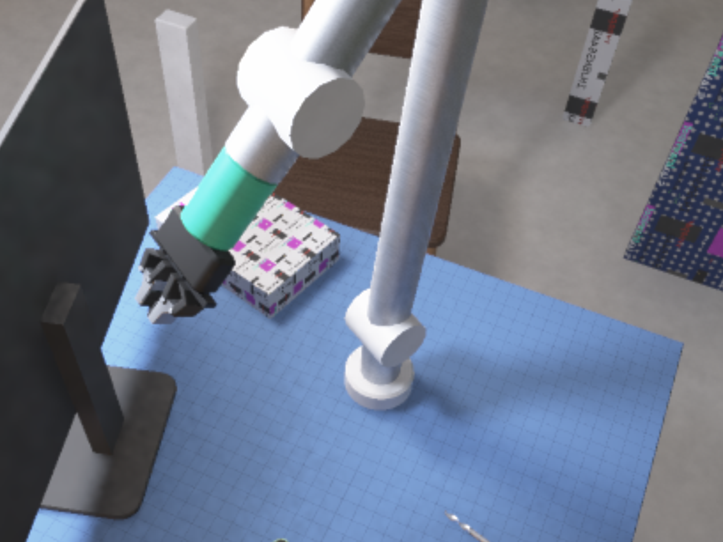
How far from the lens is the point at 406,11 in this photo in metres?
2.029

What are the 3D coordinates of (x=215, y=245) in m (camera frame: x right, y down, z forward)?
(-0.125, -0.021, 0.719)

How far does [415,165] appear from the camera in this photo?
852 mm

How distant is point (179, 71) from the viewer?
90.28 inches

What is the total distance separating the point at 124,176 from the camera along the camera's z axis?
1.073m

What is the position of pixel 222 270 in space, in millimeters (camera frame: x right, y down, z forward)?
(-120, 0, 725)

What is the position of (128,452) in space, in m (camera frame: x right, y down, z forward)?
(-0.300, 0.233, 1.054)

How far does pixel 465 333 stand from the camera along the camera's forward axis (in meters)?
1.227

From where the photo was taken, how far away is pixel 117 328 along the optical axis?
1198mm

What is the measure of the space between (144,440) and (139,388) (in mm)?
82

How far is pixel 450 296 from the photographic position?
1.273m

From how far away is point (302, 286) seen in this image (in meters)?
1.254

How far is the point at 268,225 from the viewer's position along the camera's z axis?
4.174ft
